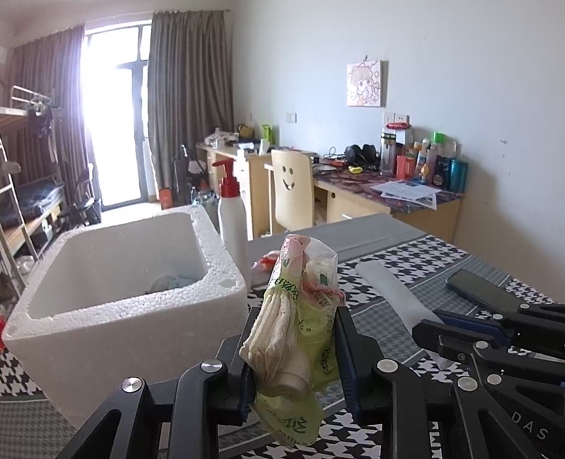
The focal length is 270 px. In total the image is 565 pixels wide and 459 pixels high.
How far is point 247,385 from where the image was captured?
7.2 centimetres

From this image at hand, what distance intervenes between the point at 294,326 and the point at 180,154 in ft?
11.354

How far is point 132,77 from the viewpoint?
284.5 cm

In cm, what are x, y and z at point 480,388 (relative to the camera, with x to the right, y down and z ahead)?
(6.0, 4.8, 5.5)

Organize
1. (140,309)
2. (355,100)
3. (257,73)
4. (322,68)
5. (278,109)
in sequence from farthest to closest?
(257,73)
(278,109)
(322,68)
(355,100)
(140,309)

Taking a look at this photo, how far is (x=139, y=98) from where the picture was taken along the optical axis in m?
3.000

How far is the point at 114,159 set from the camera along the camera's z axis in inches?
121.98

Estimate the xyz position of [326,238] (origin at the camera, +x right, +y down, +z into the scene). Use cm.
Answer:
(9.6, 2.0, 58.6)

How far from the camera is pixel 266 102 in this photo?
2.649m

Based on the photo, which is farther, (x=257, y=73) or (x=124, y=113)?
(x=124, y=113)

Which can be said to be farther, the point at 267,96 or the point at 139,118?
the point at 139,118

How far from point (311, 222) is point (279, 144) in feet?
5.129

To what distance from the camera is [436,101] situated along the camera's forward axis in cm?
107.0

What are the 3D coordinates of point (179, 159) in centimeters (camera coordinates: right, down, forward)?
(-127.0, -86.7, 308.5)

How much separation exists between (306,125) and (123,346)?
7.200ft

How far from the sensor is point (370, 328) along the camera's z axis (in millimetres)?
326

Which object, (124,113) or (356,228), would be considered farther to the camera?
(124,113)

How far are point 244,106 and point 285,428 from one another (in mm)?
3535

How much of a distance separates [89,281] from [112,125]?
146.77 inches

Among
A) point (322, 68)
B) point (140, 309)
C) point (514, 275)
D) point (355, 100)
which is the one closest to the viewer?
point (140, 309)

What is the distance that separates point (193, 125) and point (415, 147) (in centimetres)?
304.5

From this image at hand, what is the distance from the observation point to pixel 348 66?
1.509m

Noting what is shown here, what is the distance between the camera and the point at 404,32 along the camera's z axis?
107.8 cm
